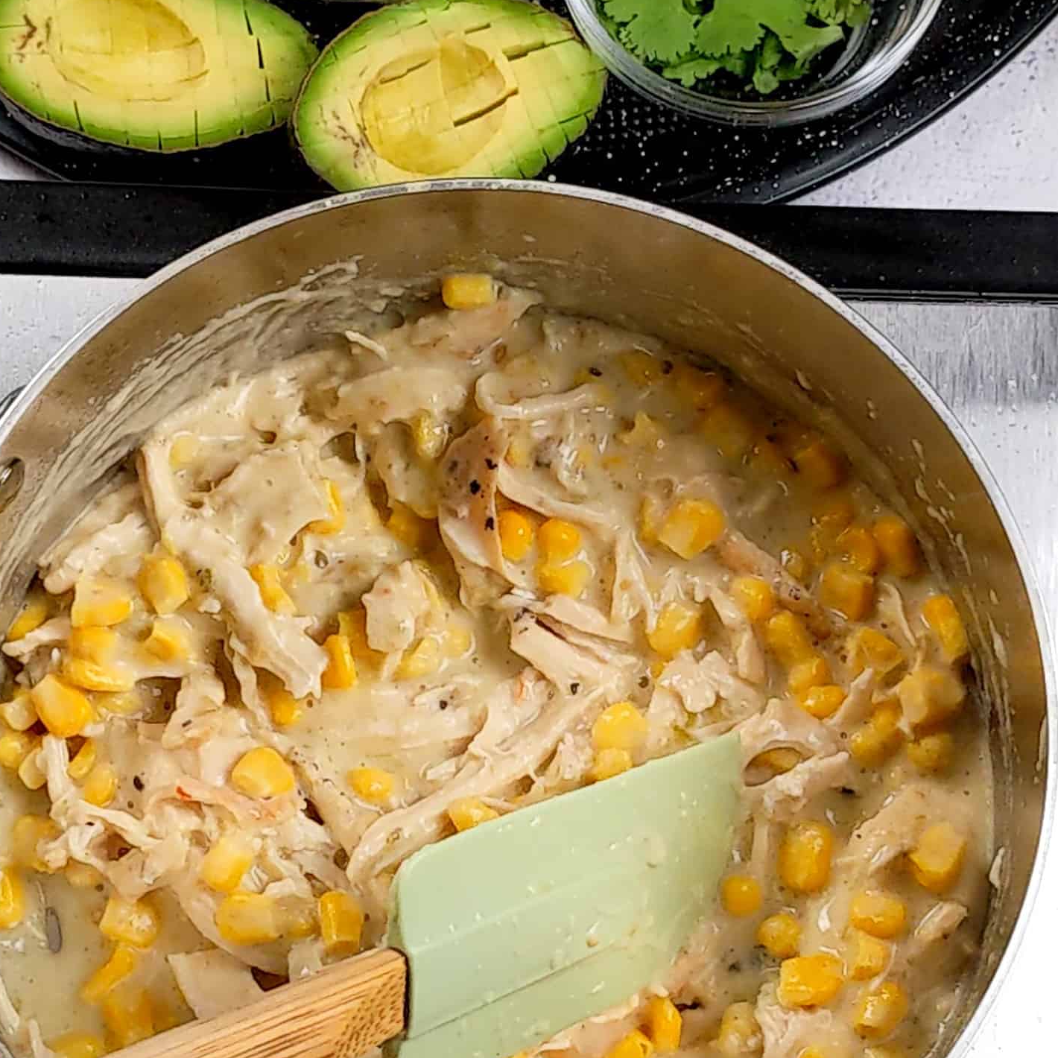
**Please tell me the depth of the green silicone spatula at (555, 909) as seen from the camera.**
Estimated at 20.8 inches.

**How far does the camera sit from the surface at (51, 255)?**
Depth: 23.7 inches.

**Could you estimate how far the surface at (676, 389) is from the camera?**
The camera is 23.7 inches from the surface at (676, 389).

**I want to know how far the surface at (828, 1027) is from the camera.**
I'd say 21.9 inches.

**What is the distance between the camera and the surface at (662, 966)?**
I'd estimate 22.1 inches.

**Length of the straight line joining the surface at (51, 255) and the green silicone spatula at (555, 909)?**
~7.5 inches

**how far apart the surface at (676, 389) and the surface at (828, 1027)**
Best guess: 5.7 inches.

